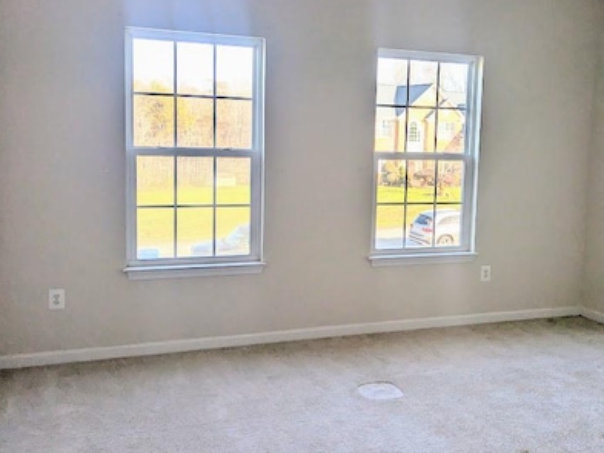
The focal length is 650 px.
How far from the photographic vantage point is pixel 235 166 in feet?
14.5

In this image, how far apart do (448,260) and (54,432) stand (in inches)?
115

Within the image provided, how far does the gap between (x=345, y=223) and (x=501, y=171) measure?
53.3 inches

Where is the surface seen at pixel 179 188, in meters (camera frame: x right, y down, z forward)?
(-0.78, -0.25, 4.32)

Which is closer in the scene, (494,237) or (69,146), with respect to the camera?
(69,146)

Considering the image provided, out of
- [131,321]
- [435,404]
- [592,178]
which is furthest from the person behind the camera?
[592,178]

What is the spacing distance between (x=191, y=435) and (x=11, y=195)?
1.84 metres

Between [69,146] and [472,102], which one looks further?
[472,102]

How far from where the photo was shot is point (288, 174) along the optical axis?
446 cm

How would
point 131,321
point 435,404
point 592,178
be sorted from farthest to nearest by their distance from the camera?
point 592,178 > point 131,321 > point 435,404

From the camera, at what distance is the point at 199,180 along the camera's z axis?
4.36 m

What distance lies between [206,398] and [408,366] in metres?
1.27

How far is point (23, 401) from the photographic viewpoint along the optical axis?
11.8ft

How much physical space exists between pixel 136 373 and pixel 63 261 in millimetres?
816

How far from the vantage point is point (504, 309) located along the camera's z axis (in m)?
5.13

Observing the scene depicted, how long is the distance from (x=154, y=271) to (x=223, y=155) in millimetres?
862

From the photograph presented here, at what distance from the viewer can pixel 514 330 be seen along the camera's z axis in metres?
4.86

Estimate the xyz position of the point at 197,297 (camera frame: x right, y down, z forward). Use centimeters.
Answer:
(-68, 46, 440)

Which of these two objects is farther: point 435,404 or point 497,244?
point 497,244

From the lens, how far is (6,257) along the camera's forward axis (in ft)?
13.2

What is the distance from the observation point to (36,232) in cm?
406

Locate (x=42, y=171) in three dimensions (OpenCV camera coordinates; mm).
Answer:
(-1518, -329, 4028)

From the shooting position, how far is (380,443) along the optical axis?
10.0 ft
